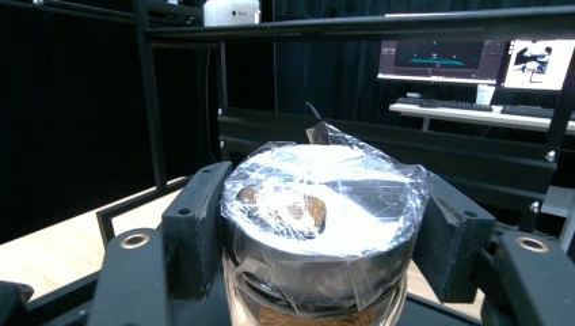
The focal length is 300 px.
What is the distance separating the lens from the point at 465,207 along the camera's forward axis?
0.076 m

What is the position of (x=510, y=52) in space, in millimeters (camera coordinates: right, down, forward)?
(1158, -572, 1515)

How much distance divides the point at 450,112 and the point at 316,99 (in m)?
0.703

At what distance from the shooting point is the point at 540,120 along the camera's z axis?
1.224m

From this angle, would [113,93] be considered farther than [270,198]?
Yes

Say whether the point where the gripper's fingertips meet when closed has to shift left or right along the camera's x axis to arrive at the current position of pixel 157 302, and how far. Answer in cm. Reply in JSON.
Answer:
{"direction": "left", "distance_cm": 3.1}

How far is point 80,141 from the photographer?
3.368 feet

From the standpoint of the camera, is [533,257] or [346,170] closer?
[533,257]

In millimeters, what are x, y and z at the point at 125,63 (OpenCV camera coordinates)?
(-625, -385, 1133)

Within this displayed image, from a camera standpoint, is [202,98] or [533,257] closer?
[533,257]

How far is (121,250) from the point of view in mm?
64

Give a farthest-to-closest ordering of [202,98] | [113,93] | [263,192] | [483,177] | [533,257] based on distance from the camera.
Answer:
1. [202,98]
2. [113,93]
3. [483,177]
4. [263,192]
5. [533,257]

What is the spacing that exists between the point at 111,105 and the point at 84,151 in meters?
0.198

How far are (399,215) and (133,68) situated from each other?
4.352 feet

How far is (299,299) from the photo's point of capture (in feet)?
0.230

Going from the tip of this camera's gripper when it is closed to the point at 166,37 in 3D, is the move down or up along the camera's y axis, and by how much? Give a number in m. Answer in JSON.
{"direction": "up", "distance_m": 0.127}

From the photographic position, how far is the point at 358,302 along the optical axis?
0.070 meters

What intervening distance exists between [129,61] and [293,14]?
142.3 cm

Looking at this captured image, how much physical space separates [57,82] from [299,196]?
1155 mm

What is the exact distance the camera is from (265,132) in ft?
1.194

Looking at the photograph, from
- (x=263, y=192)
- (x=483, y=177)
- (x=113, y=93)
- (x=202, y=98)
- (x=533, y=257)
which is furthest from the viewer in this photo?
(x=202, y=98)

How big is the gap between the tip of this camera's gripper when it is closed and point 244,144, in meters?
0.276

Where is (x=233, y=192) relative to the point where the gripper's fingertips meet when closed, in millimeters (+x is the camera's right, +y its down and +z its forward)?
(-24, 2, -26)

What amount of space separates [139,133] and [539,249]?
4.481 feet

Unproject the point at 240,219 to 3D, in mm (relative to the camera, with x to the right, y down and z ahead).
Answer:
(-12, 15, 76)

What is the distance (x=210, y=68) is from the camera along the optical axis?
4.846ft

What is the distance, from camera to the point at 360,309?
2.81 inches
